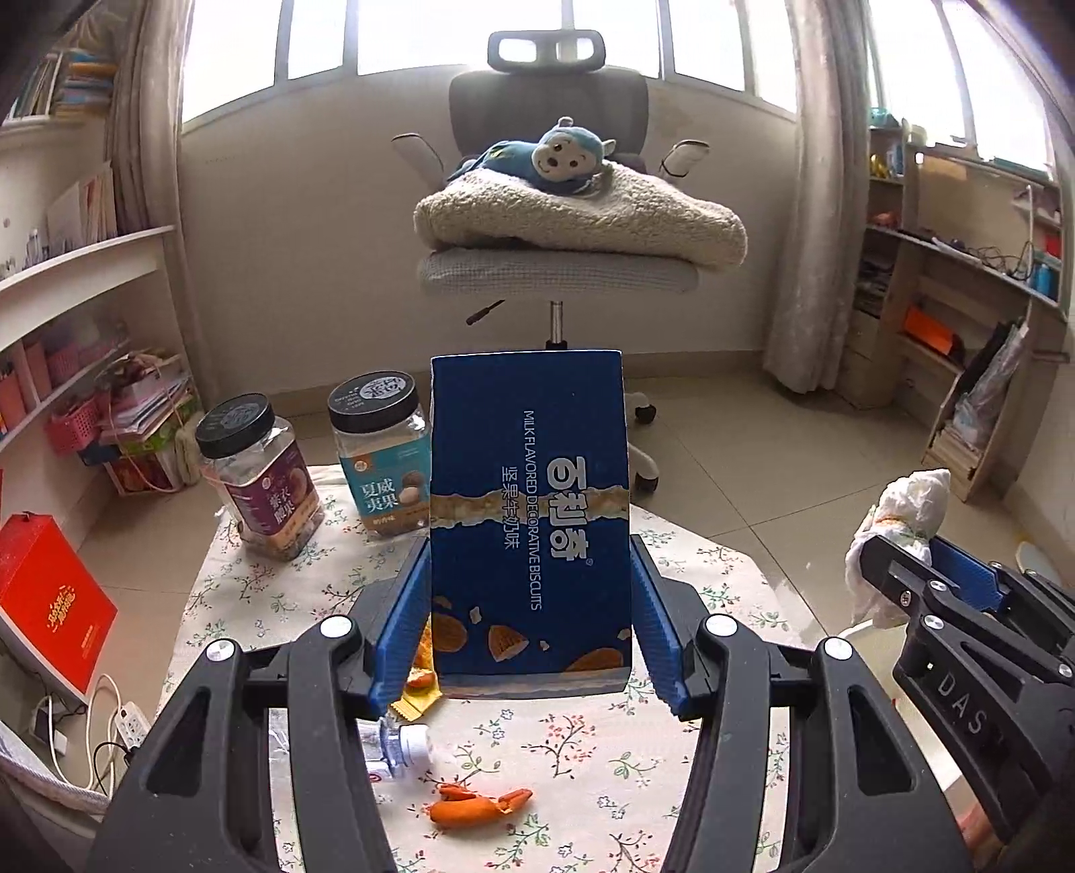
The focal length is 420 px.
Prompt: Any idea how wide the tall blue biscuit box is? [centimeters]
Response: 5.2 cm.

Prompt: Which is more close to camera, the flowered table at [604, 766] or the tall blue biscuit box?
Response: The tall blue biscuit box.

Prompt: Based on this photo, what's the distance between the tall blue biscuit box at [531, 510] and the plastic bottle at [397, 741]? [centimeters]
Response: 23.1 cm.

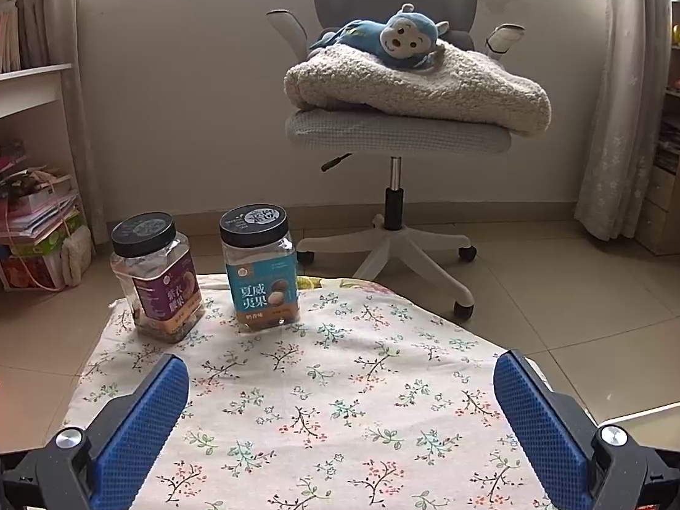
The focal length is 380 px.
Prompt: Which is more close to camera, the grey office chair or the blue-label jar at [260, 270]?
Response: The blue-label jar.

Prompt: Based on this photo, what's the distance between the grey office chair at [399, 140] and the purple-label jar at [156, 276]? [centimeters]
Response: 49.3 cm.

